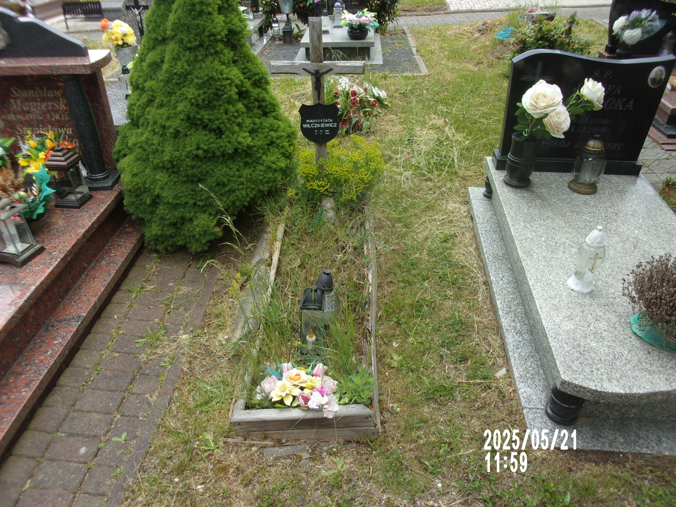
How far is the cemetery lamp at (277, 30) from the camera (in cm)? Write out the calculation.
Endpoints: (274, 16), (277, 40)
Physical size ~ 37.8 cm
Size in pixels = sqrt((277 - 274)**2 + (40 - 16)**2) = 24 px
Focal length ~ 550 px
Distance = focal length * physical size / size in pixels = 550 * 37.8 / 24 = 866.2 cm
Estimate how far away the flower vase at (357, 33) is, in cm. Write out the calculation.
Endpoints: (347, 33), (368, 33)
Physical size ~ 27.9 cm
Size in pixels = 368 - 347 = 21 px
Distance = focal length * physical size / size in pixels = 550 * 27.9 / 21 = 730.7 cm
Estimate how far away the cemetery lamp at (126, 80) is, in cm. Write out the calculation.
Endpoints: (124, 65), (126, 98)
Physical size ~ 29.3 cm
Size in pixels = sqrt((126 - 124)**2 + (98 - 65)**2) = 33 px
Distance = focal length * physical size / size in pixels = 550 * 29.3 / 33 = 488.3 cm
